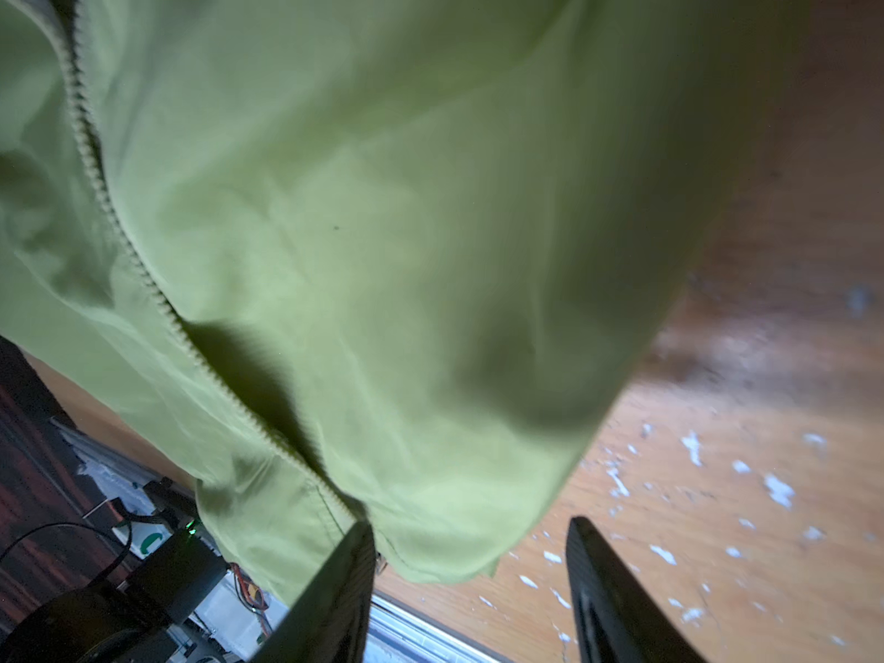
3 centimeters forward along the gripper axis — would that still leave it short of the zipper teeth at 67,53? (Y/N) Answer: Y
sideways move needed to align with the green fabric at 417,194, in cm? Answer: Left 1 centimeter
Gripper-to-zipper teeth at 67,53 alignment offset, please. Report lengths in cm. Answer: Left 11 centimeters; up 10 centimeters
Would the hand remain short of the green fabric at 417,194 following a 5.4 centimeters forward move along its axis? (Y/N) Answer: N
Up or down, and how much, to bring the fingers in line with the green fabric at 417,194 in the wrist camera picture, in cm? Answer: Up 7 centimeters
